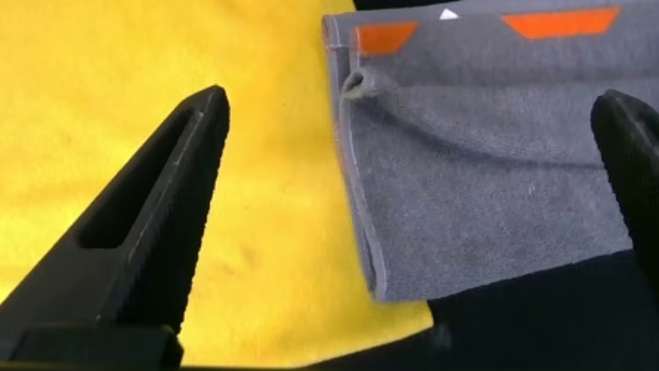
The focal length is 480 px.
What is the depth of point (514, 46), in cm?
31.6
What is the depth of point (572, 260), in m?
0.297
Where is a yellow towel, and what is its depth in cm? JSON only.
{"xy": [56, 39], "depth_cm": 26.2}
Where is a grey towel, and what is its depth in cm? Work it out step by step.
Pixel: (483, 200)
Opposite edges: (545, 41), (600, 254)
Span in the image = √((600 - 545)² + (254 - 41)²) = 220 px
Real span ≈ 14.4 cm
Depth = focal length × real span / span in the image = 480 × 14.4 / 220 = 31.4 cm
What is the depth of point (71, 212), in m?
0.251
